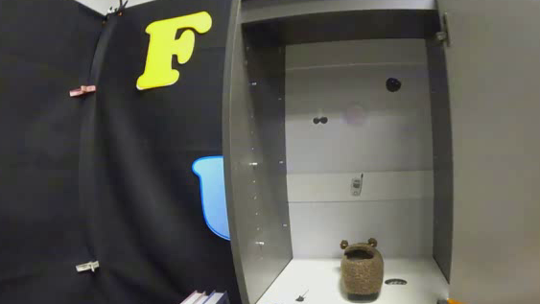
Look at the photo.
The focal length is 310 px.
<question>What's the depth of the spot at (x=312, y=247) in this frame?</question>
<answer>0.736 m</answer>
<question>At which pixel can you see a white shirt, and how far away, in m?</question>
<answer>Not in view</answer>
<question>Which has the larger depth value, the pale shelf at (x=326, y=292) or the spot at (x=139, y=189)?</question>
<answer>The spot at (x=139, y=189)</answer>
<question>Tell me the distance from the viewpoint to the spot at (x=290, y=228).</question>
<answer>0.741 m</answer>
